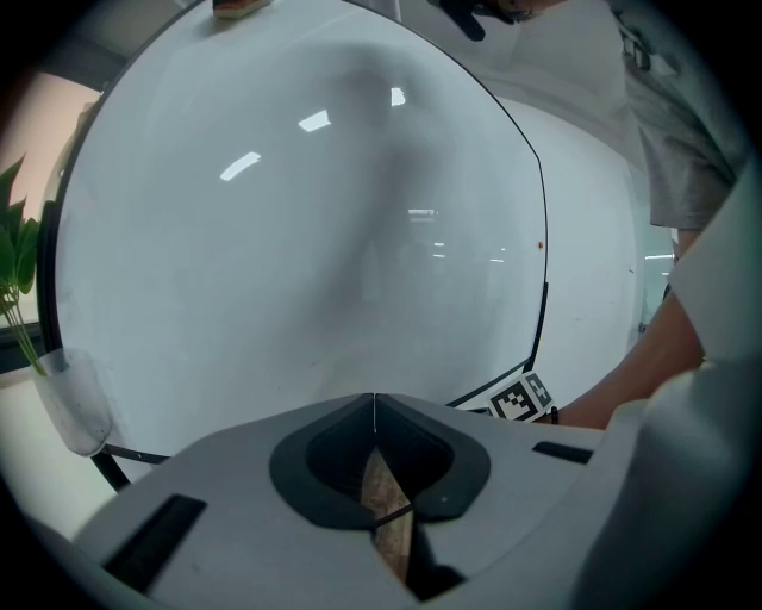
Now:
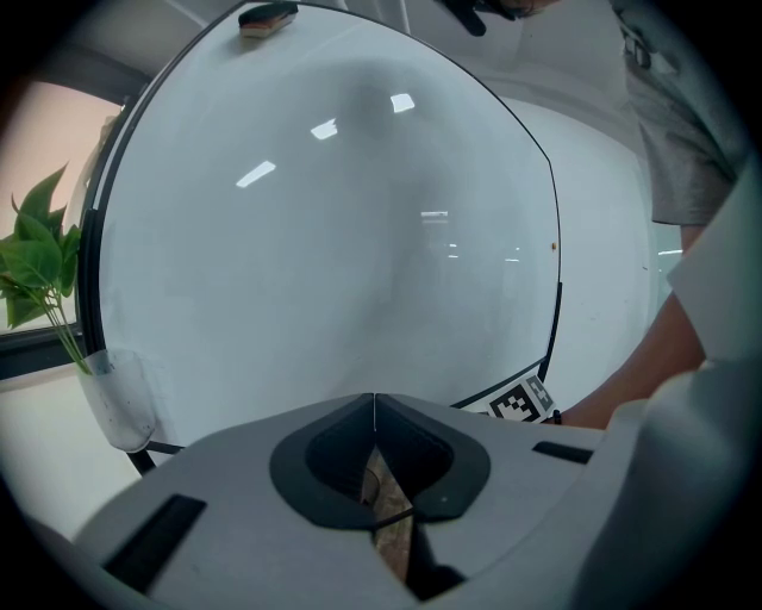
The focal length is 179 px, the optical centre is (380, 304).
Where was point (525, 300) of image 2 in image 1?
[512, 301]
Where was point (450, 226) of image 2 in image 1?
[438, 225]
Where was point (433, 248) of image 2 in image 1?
[420, 246]
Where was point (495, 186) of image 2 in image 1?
[486, 186]
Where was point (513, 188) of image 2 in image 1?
[504, 189]
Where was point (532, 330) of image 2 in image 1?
[518, 331]
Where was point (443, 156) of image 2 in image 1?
[433, 153]
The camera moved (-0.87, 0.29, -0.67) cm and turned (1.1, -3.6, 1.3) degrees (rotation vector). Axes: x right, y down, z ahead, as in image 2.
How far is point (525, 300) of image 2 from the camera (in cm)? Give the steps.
Same point in image 1: (512, 301)
Lens distortion: too large to triangulate
Depth ≈ 40.9 cm
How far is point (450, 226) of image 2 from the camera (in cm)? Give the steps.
Same point in image 1: (438, 225)
Lens distortion: small
Without the rotation = (438, 225) rotated by (-1.1, 3.6, -1.3) degrees = (448, 226)
Disparity in x = 448 - 450 = -2 px, too small to triangulate
Depth ≈ 26.3 cm
